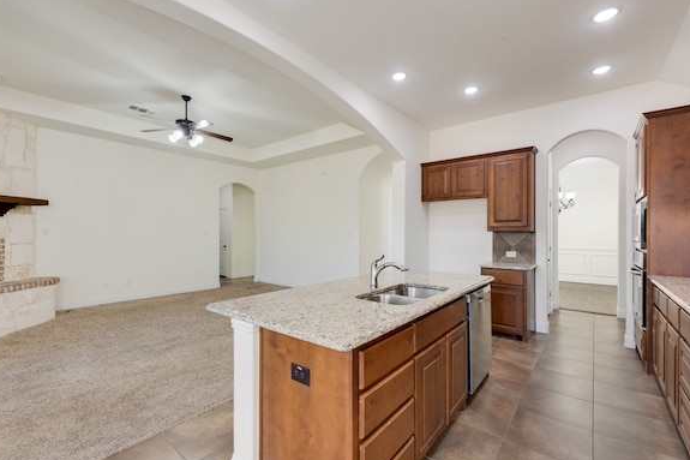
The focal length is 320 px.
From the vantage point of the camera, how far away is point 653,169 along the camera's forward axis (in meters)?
2.76

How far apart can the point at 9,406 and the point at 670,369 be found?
476 cm

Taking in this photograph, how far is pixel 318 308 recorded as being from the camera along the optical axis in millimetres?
1722

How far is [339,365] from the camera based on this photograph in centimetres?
130

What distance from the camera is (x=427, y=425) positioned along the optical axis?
1798 millimetres

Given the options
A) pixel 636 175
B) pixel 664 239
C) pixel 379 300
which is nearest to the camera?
pixel 379 300

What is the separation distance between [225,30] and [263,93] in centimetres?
187

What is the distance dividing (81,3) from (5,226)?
381 cm

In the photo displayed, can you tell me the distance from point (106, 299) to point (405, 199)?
213 inches

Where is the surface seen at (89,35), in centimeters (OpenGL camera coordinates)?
(-235, 179, -297)

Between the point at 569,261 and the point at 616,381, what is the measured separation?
6005mm

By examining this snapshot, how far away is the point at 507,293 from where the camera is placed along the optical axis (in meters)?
3.88

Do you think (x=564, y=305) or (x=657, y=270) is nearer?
(x=657, y=270)

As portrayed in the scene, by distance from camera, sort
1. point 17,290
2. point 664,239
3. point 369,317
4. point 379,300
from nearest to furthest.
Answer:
1. point 369,317
2. point 379,300
3. point 664,239
4. point 17,290

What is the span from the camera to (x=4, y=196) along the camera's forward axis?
4293 millimetres

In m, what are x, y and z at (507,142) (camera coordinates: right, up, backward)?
(2.28, 1.23, -4.47)

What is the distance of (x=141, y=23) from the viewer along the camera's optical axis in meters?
2.64

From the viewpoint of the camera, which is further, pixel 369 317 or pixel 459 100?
pixel 459 100

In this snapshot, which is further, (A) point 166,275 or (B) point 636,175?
(A) point 166,275

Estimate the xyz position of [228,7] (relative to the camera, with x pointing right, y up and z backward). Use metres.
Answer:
(-0.86, 1.65, -2.39)

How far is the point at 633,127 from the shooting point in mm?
3588

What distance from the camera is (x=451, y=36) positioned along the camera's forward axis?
275 centimetres

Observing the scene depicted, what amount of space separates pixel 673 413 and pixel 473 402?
1265mm
